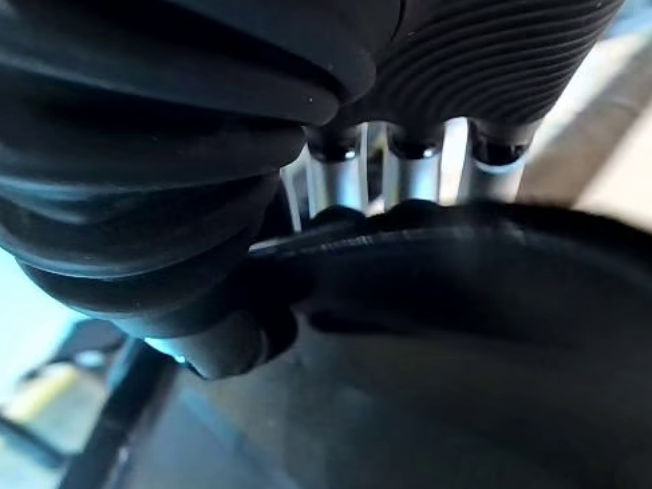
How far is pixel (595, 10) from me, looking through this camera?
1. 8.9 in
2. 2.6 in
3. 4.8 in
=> 2
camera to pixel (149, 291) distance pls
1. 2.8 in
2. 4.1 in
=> 1
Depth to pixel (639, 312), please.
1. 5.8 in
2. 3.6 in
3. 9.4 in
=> 2
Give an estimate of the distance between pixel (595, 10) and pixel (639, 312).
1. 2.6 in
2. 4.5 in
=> 1
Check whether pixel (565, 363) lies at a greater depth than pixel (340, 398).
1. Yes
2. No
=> 2
